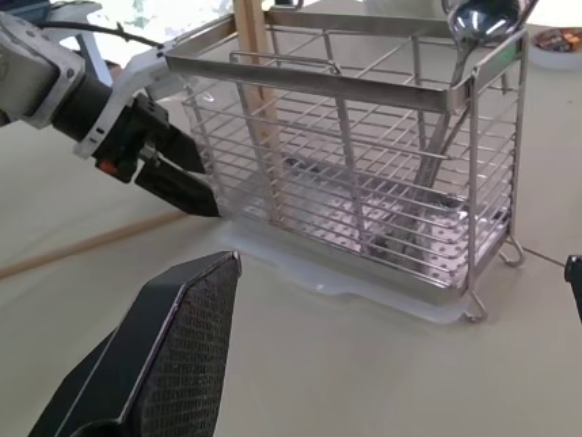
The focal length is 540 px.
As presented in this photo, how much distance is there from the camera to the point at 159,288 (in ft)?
0.254

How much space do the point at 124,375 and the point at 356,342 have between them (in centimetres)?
25.1

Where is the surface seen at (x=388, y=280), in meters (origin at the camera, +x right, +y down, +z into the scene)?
(0.059, 0.037, 0.316)

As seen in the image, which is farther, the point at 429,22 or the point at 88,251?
the point at 88,251

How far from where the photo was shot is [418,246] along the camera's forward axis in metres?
0.291

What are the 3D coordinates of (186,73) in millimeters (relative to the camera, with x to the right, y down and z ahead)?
(-59, -82, 308)

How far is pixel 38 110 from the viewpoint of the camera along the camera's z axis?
375 millimetres

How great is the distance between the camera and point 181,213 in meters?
0.444

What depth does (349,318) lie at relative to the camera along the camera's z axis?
319mm

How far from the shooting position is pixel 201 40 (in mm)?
345

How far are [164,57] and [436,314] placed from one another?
8.47 inches

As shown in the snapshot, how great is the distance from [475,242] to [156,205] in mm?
275

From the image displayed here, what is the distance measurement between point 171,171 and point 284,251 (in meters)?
0.109

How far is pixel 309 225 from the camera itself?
0.363 metres

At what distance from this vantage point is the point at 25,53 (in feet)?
1.151

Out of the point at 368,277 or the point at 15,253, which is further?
the point at 15,253

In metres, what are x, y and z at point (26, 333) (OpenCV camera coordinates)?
(-0.177, 0.077, 0.364)

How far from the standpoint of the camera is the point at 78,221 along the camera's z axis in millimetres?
467

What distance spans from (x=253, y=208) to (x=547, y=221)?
0.658 feet

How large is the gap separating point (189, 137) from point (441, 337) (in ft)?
0.808
